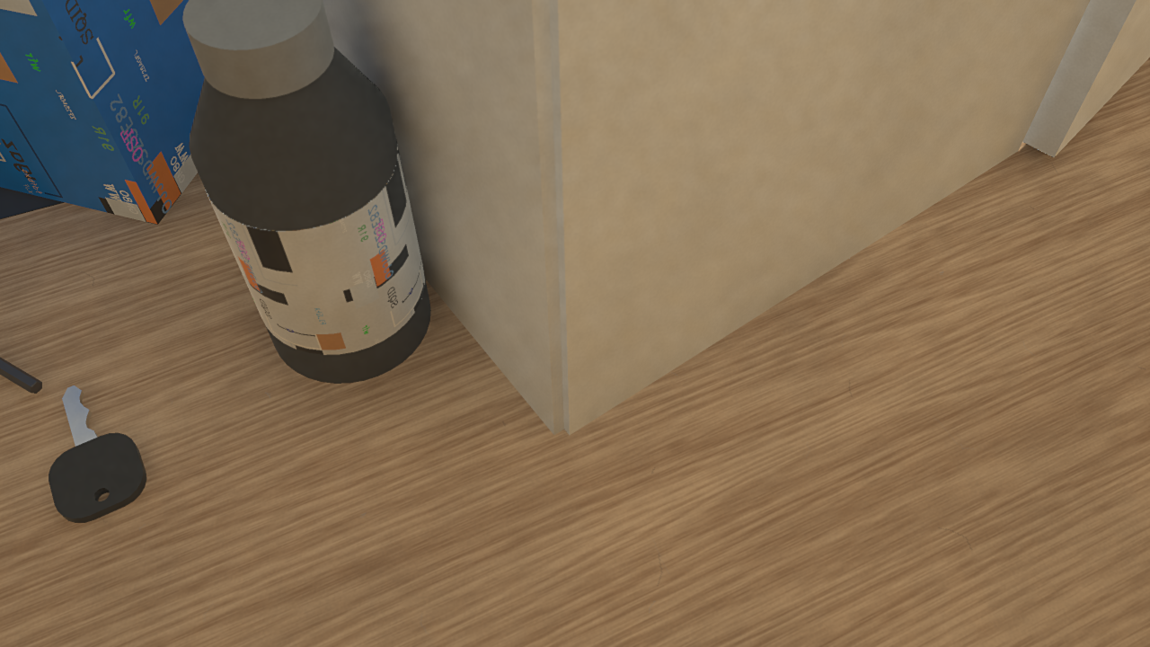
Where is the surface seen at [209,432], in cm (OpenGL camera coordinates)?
(-10.5, -3.1, -27.8)

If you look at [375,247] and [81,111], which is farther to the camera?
[81,111]

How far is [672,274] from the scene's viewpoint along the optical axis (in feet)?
0.820

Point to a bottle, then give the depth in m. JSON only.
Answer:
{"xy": [307, 188], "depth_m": 0.226}

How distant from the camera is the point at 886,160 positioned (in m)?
0.283

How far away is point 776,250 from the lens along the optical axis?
0.912 feet

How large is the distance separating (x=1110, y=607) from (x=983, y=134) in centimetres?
15.0

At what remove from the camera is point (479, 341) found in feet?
0.966

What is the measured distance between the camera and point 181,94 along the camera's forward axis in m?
0.322

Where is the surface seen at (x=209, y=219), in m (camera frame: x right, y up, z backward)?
(-0.124, 0.035, -0.328)

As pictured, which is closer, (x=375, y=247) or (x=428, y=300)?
(x=375, y=247)

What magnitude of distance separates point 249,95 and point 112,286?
130mm

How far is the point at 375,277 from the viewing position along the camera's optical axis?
258mm

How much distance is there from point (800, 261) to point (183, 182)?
209mm

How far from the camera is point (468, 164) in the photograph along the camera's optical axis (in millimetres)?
226

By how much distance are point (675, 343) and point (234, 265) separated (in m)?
0.146

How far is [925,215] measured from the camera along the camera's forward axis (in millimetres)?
326

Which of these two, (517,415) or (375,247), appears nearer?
(375,247)
